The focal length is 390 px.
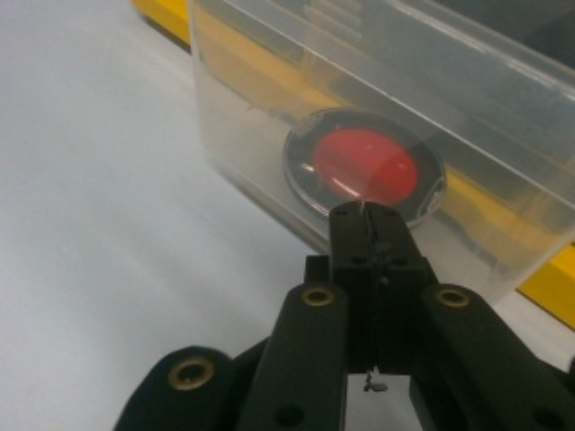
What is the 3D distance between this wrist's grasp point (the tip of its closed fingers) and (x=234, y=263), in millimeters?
58

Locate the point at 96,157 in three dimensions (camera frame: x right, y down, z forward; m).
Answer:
(-0.083, -0.026, 0.179)

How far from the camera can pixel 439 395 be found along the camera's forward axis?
6.2 centimetres

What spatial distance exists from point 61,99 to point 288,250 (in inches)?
5.37

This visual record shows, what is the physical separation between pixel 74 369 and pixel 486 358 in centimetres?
12.0

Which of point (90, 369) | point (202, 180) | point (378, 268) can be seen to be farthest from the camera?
point (202, 180)

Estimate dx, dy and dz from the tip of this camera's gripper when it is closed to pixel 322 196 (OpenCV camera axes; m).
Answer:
(-0.007, -0.013, 0.017)

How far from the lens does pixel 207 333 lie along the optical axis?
135 millimetres

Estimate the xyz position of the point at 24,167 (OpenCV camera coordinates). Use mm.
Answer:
(-108, -20, 171)

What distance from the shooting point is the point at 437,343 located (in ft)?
0.195

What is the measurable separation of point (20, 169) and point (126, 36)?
114 millimetres

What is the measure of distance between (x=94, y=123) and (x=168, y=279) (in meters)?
0.094

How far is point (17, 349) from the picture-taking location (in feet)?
0.415

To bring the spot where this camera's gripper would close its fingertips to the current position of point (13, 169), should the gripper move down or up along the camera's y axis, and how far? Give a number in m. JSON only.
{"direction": "up", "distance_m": 0.025}

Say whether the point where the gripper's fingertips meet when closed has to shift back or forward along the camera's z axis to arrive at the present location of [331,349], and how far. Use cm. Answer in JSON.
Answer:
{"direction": "back", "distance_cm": 5.4}

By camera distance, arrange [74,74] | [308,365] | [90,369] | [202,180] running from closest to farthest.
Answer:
[308,365] < [90,369] < [202,180] < [74,74]

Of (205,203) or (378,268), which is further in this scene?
(205,203)

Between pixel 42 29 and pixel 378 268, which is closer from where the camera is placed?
pixel 378 268

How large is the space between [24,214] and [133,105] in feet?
0.248

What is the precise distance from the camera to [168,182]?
0.571ft

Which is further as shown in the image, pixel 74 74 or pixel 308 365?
pixel 74 74

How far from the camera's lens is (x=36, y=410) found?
0.117m

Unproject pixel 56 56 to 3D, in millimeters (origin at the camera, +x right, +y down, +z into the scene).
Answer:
(-123, -85, 220)

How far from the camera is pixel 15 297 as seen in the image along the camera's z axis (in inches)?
5.38

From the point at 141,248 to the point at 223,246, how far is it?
0.099 feet

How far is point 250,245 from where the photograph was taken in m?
0.158

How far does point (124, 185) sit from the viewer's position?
171 millimetres
